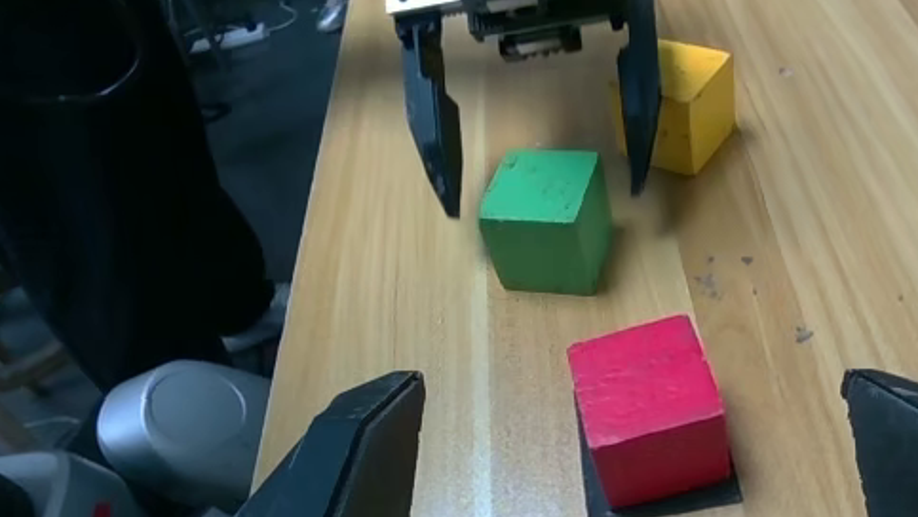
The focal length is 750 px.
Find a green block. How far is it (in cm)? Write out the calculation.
Position in the image: (548, 221)
Edges: (545, 151), (545, 291)
Size in the image = 291 − 151 = 140 px
Real size ≈ 5.6 cm
Depth = focal length × real size ÷ size in the image = 750 × 5.6 ÷ 140 = 30.0 cm
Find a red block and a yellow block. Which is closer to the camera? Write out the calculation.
Red block: pixel (649, 398), depth ≈ 22.3 cm
Yellow block: pixel (694, 75), depth ≈ 31.4 cm
Comparison: 22.3 < 31.4
Answer: red block
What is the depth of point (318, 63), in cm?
216.4
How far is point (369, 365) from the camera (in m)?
0.303
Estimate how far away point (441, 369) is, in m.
0.295
